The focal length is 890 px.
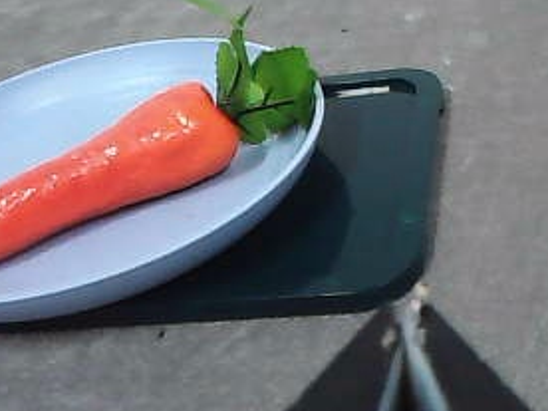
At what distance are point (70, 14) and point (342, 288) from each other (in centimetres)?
36.8

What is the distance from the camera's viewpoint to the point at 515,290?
303mm

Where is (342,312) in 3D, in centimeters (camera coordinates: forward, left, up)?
(31.8, -2.4, -3.8)

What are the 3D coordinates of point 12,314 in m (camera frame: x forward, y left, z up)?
(0.322, 0.087, -0.036)

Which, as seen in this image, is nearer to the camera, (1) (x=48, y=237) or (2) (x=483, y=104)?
(1) (x=48, y=237)

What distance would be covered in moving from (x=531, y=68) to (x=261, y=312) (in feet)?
0.631

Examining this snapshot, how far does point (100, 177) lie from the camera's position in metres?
0.365

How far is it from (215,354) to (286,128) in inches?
4.87

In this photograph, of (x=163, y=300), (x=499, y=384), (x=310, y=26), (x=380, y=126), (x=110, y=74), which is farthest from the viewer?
(x=310, y=26)

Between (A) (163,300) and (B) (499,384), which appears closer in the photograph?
(B) (499,384)

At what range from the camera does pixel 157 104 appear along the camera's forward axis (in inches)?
14.81

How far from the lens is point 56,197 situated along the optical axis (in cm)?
36.3

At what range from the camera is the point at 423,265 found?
0.326 meters

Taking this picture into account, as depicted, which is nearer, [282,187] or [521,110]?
[282,187]

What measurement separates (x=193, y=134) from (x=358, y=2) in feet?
0.669

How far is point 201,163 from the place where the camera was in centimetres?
37.4

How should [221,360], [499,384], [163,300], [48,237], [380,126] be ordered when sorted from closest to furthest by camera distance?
1. [499,384]
2. [221,360]
3. [163,300]
4. [48,237]
5. [380,126]

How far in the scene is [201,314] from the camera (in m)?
0.330

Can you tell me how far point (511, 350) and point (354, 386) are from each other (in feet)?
0.640

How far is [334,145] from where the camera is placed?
0.398 m

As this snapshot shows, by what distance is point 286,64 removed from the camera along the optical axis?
38.1cm

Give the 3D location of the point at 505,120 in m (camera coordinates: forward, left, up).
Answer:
(0.390, -0.103, 0.038)

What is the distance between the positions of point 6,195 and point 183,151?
6.7 cm
